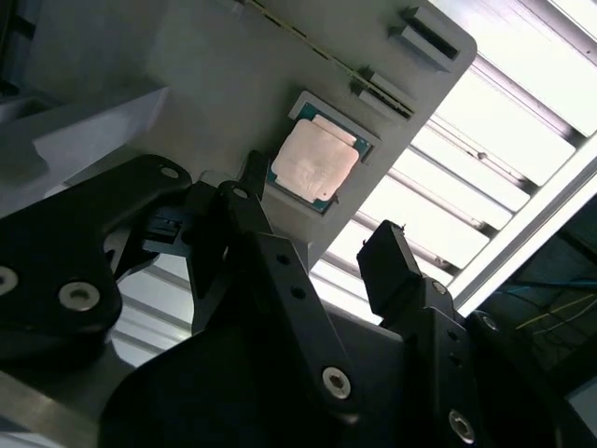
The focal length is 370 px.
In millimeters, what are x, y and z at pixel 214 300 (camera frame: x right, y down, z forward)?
(-22, 21, 97)

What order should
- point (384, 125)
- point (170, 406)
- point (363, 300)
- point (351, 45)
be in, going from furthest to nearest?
point (363, 300)
point (384, 125)
point (351, 45)
point (170, 406)

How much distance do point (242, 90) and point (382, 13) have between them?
8.9 centimetres

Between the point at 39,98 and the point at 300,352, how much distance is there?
238mm

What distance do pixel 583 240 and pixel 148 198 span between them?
4.886ft

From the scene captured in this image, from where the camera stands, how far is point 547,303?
1328 mm

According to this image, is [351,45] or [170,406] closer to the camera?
[170,406]

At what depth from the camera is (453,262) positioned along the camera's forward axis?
0.924 ft

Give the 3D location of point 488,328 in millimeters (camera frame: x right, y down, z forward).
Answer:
(56, 31, 107)

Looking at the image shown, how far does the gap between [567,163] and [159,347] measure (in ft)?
1.133

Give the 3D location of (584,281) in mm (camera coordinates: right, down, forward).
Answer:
(1009, 208, 1282)

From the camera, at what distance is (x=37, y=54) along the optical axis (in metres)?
0.210

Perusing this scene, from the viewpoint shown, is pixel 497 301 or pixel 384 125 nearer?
pixel 384 125

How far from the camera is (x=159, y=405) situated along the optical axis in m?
0.056

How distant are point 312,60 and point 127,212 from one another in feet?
0.534

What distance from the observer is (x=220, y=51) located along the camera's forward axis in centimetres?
20.9

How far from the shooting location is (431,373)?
76 millimetres

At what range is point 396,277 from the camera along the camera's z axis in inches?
5.01

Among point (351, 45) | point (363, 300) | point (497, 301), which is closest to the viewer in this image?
point (351, 45)

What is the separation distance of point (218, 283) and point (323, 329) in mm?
37

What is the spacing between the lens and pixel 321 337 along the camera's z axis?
70 mm

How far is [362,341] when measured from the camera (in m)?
0.085

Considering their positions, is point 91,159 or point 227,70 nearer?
point 91,159
